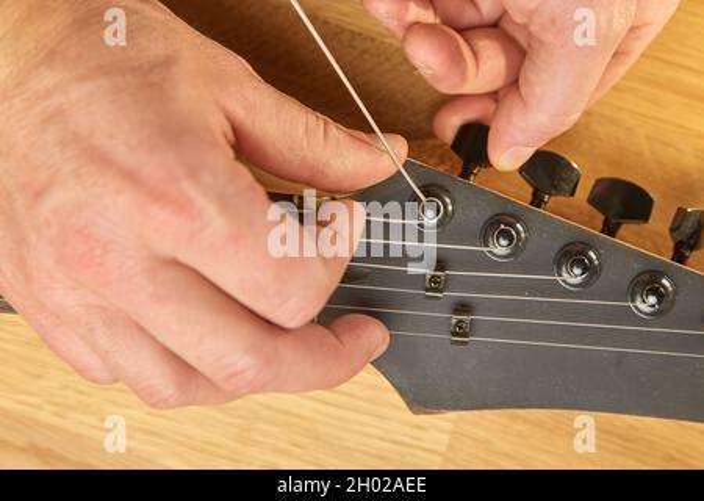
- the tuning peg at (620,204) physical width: 0.02 meters
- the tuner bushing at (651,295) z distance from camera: 0.48 meters
